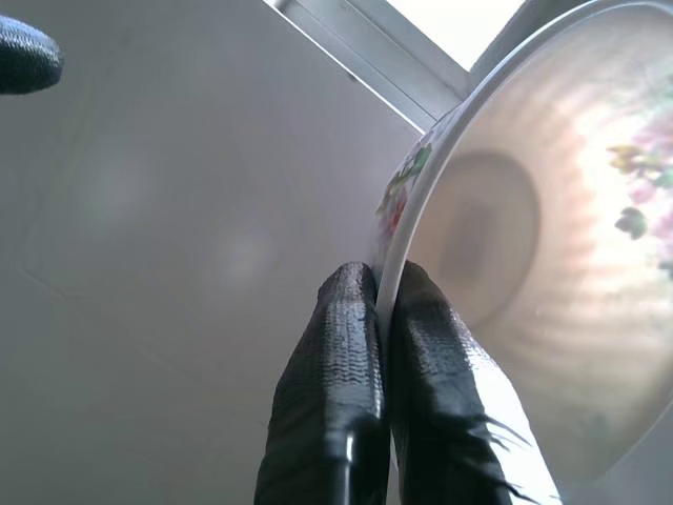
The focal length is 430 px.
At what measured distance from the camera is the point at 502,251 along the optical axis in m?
0.167

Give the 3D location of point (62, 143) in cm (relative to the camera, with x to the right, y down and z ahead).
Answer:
(-18.2, -6.9, 28.1)

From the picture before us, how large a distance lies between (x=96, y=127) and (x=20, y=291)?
15.1cm

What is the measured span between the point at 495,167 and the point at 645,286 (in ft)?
0.235

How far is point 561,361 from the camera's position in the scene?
0.538 ft

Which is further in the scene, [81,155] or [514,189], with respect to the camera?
[81,155]

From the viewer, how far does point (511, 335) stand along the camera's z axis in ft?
0.559

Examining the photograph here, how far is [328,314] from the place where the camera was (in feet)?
0.227

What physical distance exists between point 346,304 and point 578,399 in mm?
133

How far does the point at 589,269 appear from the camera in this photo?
0.544ft

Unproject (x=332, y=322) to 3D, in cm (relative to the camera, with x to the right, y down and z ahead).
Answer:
(-0.1, 1.2, 6.7)

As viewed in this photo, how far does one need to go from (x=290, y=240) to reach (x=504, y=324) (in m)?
0.172

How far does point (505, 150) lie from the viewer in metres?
0.150

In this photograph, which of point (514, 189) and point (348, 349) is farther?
point (514, 189)

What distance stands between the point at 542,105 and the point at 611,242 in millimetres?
67

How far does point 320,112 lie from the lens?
27.0cm

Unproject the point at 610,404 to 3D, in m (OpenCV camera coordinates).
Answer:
(0.100, 0.057, 0.155)

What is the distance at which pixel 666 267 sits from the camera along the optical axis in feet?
0.502

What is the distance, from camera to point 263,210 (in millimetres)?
298

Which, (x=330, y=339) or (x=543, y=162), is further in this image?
(x=543, y=162)

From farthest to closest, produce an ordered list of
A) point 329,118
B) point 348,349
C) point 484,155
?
point 329,118
point 484,155
point 348,349

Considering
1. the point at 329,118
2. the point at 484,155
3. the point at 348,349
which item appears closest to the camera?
the point at 348,349

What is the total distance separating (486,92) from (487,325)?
11.8 cm
